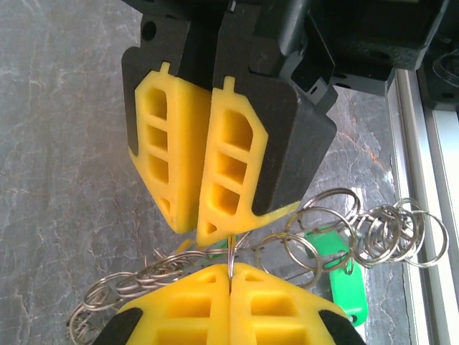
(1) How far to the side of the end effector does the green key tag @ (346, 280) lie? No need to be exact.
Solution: right 8 cm
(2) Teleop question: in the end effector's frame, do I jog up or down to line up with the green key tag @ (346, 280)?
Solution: down
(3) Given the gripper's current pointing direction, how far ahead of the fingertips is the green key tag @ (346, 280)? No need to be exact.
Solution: 7 cm
